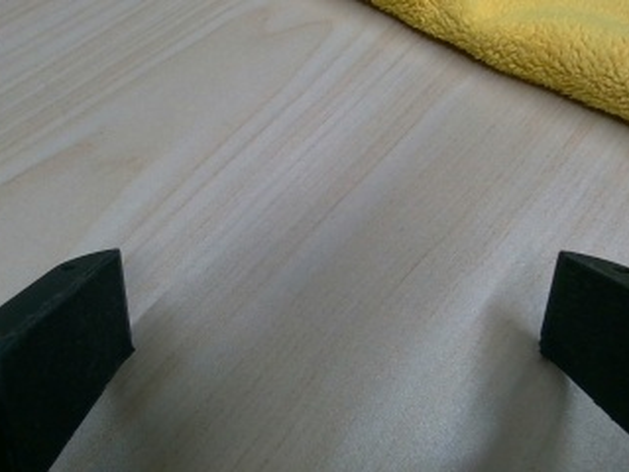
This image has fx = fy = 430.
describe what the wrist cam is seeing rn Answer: The camera looks down at a pale wood-grain surface, with the two dark gripper fingers open at the lower left and right. A fluffy piece of fabric pokes in at the top right corner. There's nothing between the fingers.
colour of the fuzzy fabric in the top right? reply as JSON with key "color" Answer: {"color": "yellow"}
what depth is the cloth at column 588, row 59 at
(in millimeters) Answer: 124
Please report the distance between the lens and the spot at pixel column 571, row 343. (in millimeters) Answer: 81
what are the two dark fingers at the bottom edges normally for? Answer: gripping and holding objects
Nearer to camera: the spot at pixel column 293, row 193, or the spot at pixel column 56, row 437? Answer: spot at pixel column 56, row 437
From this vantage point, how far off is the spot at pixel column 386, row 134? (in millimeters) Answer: 126
